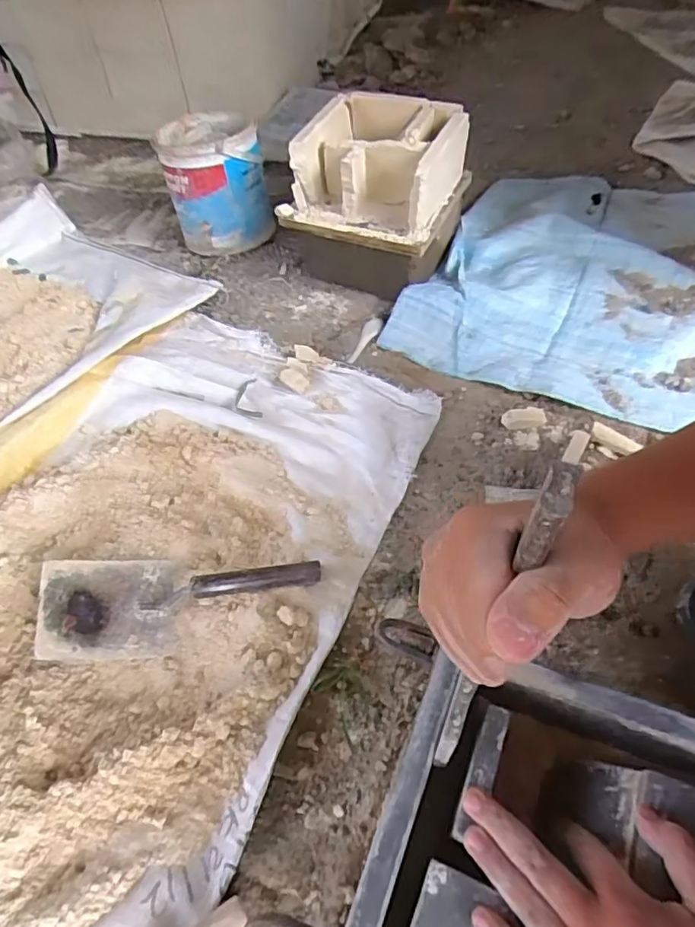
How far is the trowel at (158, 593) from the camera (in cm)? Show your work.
Edge pixels: (39, 583), (316, 583)
True span ~ 29.3 cm
Span in the image = 316 - 39 = 277 px
Focal length ~ 570 px
Depth = focal length * true span / span in the image = 570 * 29.3 / 277 = 60.3 cm
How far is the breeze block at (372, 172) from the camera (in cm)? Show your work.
Edge pixels: (288, 147), (461, 183)
True span ~ 27.6 cm
Span in the image = sqrt((461 - 288)**2 + (183 - 147)**2) = 177 px
Depth = focal length * true span / span in the image = 570 * 27.6 / 177 = 88.9 cm
